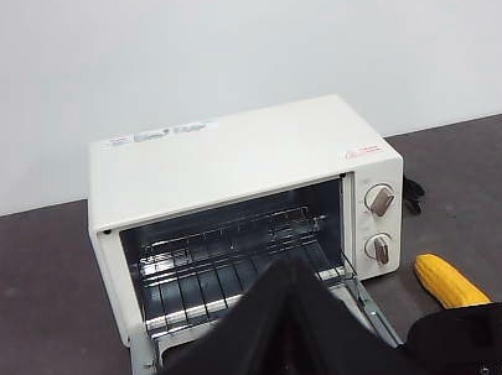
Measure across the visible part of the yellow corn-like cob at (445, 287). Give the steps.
Actual size: about 4.2 cm
Opposite edges: (437, 298), (459, 272)
Size in pixels = sqrt((459 - 437)^2 + (298 - 272)^2) = 34 px
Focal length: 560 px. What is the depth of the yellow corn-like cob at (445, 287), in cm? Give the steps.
Distance = focal length * actual size / size in pixels = 560 * 4.2 / 34 = 69.2 cm
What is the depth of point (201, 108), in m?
1.00
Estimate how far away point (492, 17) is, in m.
1.06
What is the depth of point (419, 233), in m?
0.85
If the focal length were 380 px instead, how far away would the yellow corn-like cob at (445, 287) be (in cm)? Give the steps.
Distance = focal length * actual size / size in pixels = 380 * 4.2 / 34 = 46.9 cm
